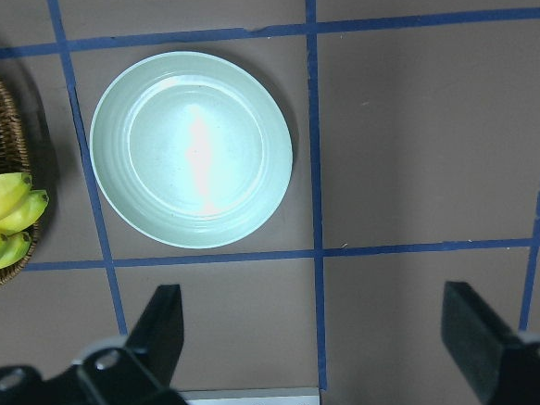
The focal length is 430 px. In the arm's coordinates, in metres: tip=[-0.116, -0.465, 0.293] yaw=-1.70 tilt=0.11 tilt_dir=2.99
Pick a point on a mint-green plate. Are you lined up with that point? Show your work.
Mint-green plate: pixel (192, 147)
Going straight down, the gripper lands at: (298, 132)
Gap right in the picture ~ -0.107 m
Gap up in the picture ~ -0.012 m
Picture right, in the arm's axes = (cos(yaw), sin(yaw)) = (cos(-1.70), sin(-1.70)) = (-0.129, -0.992)
Picture up, in the arm's axes = (-sin(yaw), cos(yaw)) = (0.992, -0.129)
Move = gap right * picture right + gap up * picture up = -0.107 * (-0.129, -0.992) + (-0.012) * (0.992, -0.129) = (0.002, 0.108) m
Target = tip + move = (-0.116, -0.465) + (0.002, 0.108) = (-0.114, -0.357) m
Distance to move = sqrt(0.002**2 + 0.108**2) = 0.108 m
Lined up (within 0.02 m)? 0.108 >= 0.02, so no
